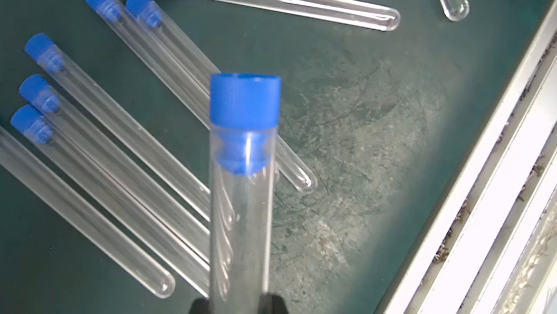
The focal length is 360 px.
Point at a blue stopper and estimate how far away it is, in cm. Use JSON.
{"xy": [38, 93], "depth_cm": 20.9}
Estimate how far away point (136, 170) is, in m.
0.212
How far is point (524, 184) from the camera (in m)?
0.234
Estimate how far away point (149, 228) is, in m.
0.211
